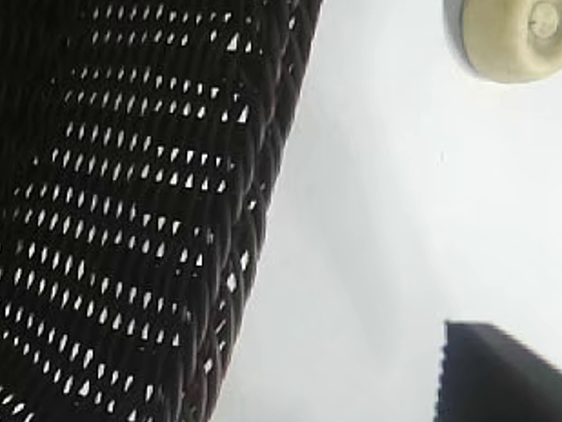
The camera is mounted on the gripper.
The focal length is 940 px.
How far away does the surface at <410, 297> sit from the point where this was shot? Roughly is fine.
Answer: 496 millimetres
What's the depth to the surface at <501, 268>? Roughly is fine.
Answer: 543 millimetres
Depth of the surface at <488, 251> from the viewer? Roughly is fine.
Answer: 534 millimetres
